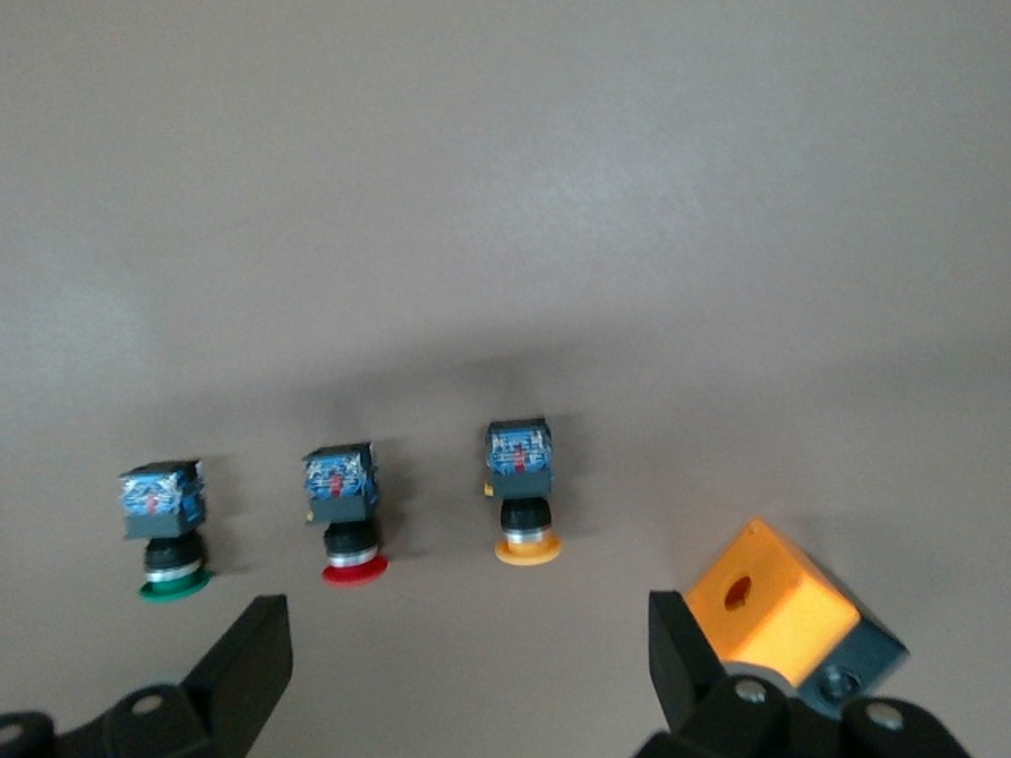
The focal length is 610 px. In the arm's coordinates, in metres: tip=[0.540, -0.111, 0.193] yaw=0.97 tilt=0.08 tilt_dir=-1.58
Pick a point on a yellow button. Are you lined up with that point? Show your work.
Yellow button: at (522, 491)
Where the gripper would land: (508, 438)
Gap right in the picture: about 0.007 m
Gap up in the picture: about -0.030 m
Picture right, in the arm's axes = (cos(yaw), sin(yaw)) = (cos(0.97), sin(0.97)) = (0.565, 0.825)
Picture up, in the arm's axes = (-sin(yaw), cos(yaw)) = (-0.825, 0.565)
Move = gap right * picture right + gap up * picture up = 0.007 * (0.565, 0.825) + (-0.030) * (-0.825, 0.565) = (0.029, -0.011) m
Goal = tip + move = (0.540, -0.111) + (0.029, -0.011) = (0.569, -0.122) m
Distance to move = sqrt(0.029^2 + (-0.011)^2) = 0.031 m
Lined up (within 0.02 m)? 0.031 >= 0.02, so no
